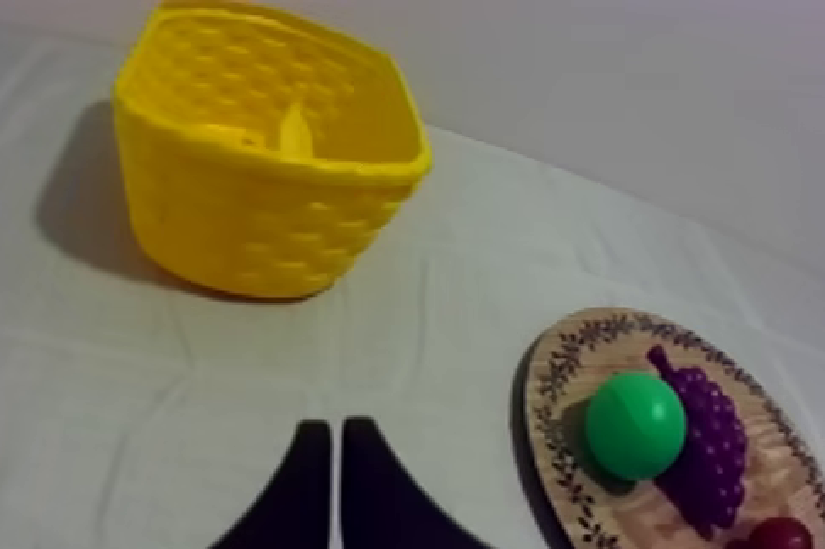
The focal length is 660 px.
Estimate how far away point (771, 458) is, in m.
0.444
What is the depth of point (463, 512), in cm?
34.5
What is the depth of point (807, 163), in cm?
73.4
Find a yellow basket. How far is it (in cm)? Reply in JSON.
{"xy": [253, 178], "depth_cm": 34.0}
